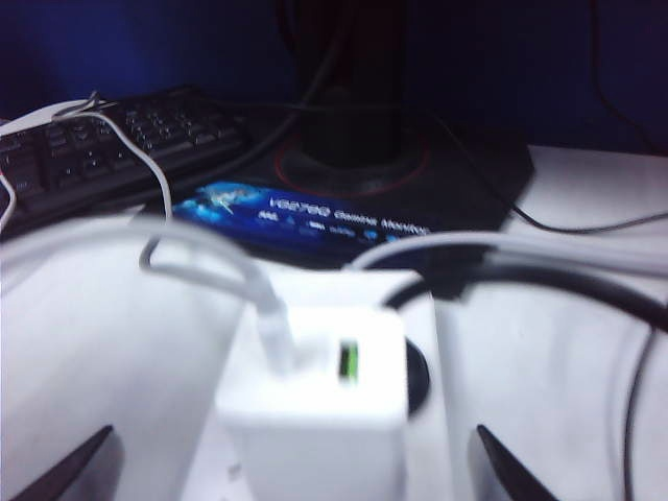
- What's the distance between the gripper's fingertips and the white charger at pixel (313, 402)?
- The fingertips are 0.4 inches from the white charger at pixel (313, 402).
